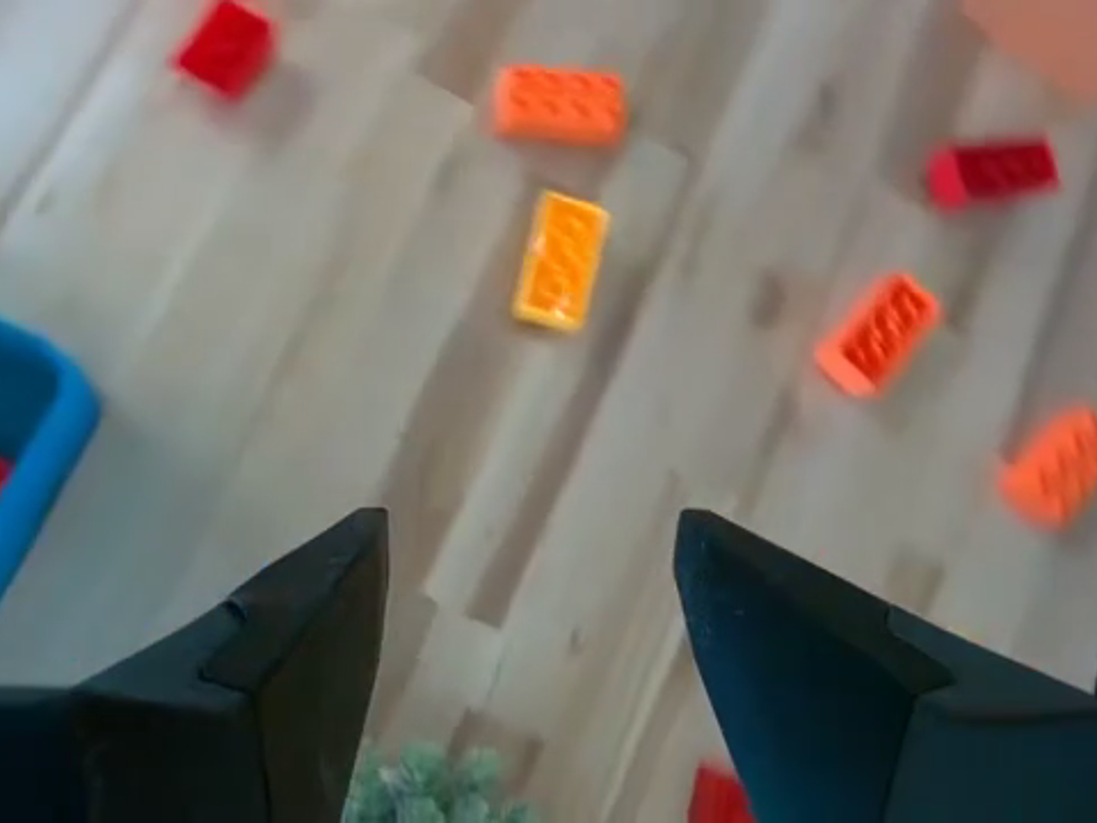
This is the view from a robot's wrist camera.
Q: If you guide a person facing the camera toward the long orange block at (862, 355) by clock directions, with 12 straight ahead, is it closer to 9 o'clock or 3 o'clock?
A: 9 o'clock
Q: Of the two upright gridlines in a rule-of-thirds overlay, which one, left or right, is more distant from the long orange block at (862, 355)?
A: Left
